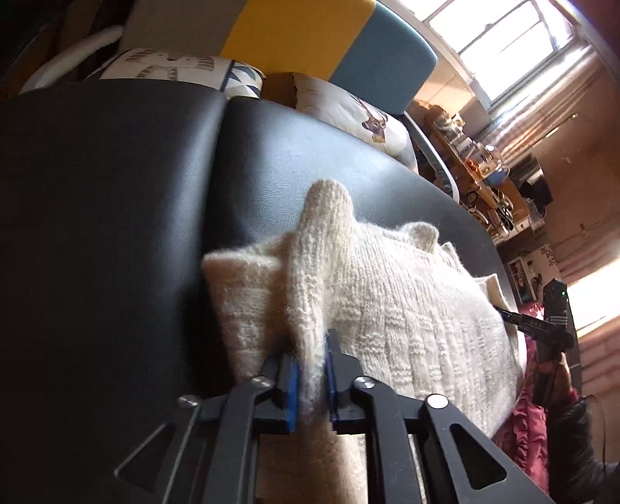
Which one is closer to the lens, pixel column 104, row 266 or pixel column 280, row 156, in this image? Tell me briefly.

Going with pixel column 104, row 266.

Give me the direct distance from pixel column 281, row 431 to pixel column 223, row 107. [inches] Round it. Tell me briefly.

Roughly 14 inches.

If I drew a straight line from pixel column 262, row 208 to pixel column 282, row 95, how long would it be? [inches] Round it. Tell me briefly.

It comes to 28 inches.

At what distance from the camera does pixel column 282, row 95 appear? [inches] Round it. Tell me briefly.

About 26 inches.

